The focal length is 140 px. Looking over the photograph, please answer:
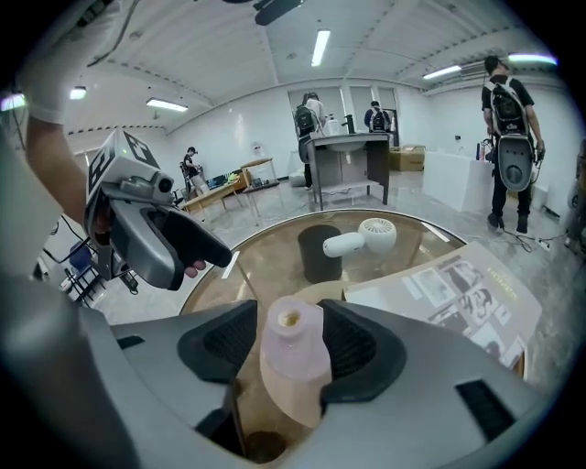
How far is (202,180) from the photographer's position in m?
3.253

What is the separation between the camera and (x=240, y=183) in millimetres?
3638

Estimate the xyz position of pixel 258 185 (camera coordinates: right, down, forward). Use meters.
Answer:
(-0.342, -0.508, 1.447)

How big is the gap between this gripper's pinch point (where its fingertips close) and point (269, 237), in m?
0.314

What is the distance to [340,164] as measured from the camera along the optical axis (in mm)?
1557

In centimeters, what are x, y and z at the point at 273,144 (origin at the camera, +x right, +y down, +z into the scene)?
(-48.5, -256.0, 362.4)

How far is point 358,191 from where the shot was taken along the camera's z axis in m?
1.907

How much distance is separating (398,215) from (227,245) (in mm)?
1417

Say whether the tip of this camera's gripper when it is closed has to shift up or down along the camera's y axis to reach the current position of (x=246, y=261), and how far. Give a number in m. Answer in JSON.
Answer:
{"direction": "down", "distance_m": 0.031}

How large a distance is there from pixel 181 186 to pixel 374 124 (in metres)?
5.975

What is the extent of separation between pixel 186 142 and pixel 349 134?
5.011m

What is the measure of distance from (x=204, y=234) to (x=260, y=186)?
1.363 meters

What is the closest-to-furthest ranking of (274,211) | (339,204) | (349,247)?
(349,247), (339,204), (274,211)

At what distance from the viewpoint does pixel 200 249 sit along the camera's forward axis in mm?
156

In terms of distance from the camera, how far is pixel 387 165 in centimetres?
115.1

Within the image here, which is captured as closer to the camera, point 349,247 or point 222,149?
point 349,247

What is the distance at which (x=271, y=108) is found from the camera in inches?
123.02

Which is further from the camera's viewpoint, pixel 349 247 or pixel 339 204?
pixel 339 204

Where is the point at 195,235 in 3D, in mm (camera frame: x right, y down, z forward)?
(-119, 5, 154)

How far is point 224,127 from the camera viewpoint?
3.317 metres

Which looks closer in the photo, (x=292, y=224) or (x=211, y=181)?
(x=292, y=224)

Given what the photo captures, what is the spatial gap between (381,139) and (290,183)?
226.3cm

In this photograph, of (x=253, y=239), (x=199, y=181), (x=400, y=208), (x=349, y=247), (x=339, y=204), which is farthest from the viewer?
(x=199, y=181)

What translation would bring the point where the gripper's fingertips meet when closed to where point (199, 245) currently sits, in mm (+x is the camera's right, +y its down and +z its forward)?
(-107, -36, 49)

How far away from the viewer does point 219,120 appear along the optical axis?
10.481 feet

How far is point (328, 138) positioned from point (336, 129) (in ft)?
0.430

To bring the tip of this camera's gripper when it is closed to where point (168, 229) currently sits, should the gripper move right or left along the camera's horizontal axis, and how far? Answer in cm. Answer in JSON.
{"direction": "left", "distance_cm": 14.1}
